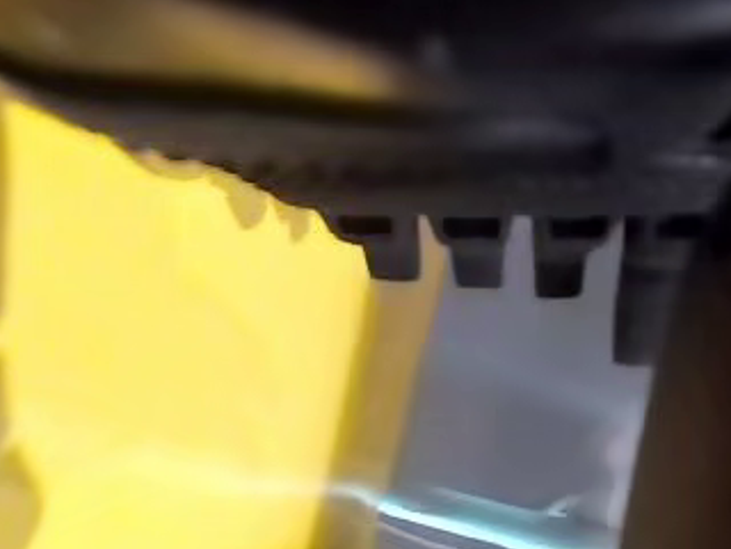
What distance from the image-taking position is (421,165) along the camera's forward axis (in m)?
0.067

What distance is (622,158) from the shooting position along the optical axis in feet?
0.197

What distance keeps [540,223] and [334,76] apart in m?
0.052

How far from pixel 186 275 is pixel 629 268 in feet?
0.364

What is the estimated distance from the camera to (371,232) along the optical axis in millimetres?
117

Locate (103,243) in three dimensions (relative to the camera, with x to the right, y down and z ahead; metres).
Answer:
(-0.050, -0.005, 0.153)

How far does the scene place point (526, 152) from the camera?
61mm

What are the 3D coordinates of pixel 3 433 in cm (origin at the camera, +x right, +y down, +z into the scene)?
(-6.6, 3.0, 14.4)

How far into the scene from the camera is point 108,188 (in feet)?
0.494

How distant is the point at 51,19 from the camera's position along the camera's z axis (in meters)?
0.057

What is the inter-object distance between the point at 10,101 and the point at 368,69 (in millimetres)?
93

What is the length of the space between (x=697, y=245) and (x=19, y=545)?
0.150 meters

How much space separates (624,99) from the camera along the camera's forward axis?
5.0cm

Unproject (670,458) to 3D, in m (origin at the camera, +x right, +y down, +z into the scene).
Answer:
(0.027, 0.016, 0.055)

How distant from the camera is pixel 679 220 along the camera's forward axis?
0.094m

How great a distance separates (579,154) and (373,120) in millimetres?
18

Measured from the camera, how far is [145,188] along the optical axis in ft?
0.526
